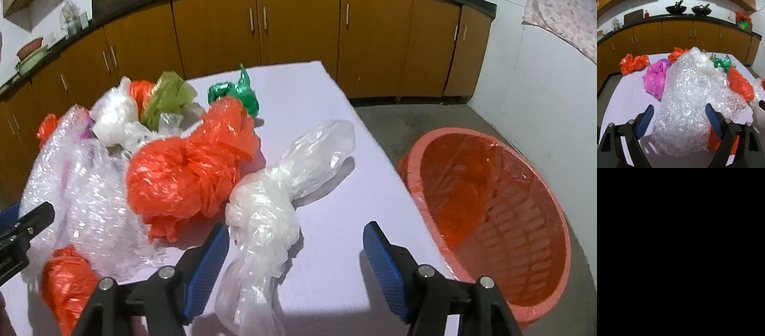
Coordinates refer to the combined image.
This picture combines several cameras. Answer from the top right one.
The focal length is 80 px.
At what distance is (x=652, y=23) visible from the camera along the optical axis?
71.0 cm

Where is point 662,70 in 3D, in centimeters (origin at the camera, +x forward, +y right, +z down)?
(21.6, -5.2, -3.7)

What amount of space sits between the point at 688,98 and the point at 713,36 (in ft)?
3.702

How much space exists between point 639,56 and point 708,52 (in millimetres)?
1043

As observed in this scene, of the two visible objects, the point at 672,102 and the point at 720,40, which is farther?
the point at 720,40

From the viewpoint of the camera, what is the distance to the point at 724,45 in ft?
3.260

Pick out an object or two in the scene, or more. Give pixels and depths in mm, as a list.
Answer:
- table stand wooden cabinets [677,34]: 863 mm
- pink bag [655,80]: 182 mm
- green bag [723,62]: 283 mm
- white bag [702,63]: 182 mm
- white table [628,93]: 203 mm
- long orange bag [741,84]: 147 mm

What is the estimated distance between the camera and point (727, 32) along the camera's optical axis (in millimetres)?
835

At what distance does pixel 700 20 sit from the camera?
74.2 cm

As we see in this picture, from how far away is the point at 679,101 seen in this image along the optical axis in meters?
0.104

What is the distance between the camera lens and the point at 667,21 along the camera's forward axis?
726 mm

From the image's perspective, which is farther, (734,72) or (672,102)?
(734,72)

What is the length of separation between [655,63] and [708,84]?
0.519 ft

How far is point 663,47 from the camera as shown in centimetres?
95.9

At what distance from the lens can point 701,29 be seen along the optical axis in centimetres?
82.3

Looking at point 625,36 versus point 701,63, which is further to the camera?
point 625,36

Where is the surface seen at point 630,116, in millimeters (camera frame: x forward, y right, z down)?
(153, -123, 78)

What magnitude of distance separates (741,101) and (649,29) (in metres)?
1.080
